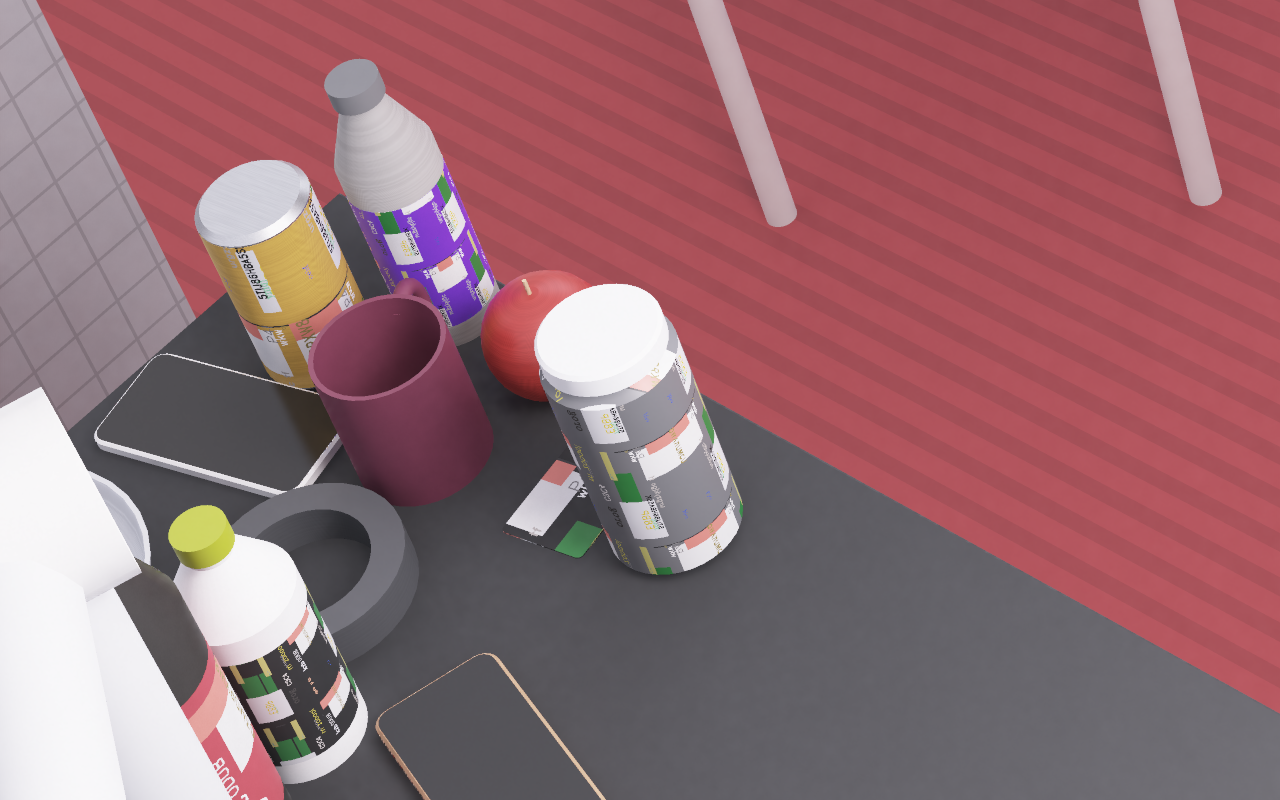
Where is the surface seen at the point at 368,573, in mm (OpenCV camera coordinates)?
(-142, 91, 2240)

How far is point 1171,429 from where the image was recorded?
348.4 centimetres

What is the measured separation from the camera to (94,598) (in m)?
1.806

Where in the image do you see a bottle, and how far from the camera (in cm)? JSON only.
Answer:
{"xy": [407, 199], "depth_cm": 229.8}

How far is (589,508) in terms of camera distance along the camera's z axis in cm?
226.1

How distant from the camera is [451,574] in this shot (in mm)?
2257

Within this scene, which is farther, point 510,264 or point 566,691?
point 510,264

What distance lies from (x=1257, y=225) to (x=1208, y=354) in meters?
0.149

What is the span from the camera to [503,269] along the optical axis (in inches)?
151.12

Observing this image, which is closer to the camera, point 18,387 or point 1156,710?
point 1156,710

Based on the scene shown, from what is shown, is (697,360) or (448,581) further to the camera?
(697,360)

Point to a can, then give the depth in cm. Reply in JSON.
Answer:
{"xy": [276, 261], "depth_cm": 231.0}

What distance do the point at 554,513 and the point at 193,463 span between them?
0.729 feet

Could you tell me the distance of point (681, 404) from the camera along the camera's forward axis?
2.141m

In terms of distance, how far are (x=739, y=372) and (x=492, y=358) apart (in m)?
1.381

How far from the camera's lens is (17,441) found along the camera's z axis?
1.762 metres

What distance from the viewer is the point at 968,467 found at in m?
3.518

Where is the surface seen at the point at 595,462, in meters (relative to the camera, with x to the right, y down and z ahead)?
(-0.022, 0.031, 2.152)

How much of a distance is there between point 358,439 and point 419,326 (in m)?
0.074
